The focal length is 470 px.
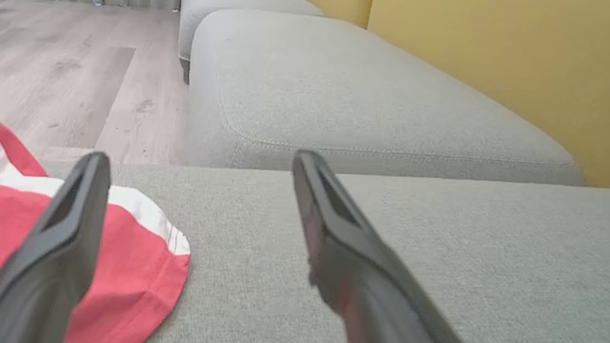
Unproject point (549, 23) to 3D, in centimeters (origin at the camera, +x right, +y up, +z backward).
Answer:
(43.7, 27.2, -92.7)

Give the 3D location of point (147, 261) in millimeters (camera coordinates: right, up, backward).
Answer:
(-96, -56, -279)

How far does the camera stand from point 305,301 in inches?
11.84

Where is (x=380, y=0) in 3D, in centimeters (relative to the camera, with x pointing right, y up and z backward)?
(25.2, 58.1, -161.9)

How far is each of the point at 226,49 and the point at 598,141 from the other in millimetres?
694

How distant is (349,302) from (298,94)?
0.689m

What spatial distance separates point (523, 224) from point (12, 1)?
3.591m

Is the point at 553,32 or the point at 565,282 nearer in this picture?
the point at 565,282

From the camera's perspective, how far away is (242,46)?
104.0cm

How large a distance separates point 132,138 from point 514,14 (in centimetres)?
99.5

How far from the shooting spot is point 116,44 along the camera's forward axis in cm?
226.6

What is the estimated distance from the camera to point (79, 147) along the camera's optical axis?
119.7cm

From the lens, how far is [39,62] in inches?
71.36

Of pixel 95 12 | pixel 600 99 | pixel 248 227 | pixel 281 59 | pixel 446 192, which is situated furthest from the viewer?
pixel 95 12

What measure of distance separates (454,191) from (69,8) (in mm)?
3245

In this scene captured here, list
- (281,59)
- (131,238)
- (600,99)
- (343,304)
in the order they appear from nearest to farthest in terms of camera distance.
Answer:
(343,304)
(131,238)
(600,99)
(281,59)

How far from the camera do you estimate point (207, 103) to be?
31.96 inches

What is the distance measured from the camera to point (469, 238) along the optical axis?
1.340 feet

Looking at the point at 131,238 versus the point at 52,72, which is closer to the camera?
the point at 131,238

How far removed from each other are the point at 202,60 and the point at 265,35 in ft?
0.544

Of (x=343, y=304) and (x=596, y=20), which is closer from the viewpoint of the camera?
(x=343, y=304)

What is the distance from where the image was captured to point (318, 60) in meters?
0.942

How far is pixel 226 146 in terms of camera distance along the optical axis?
2.176ft
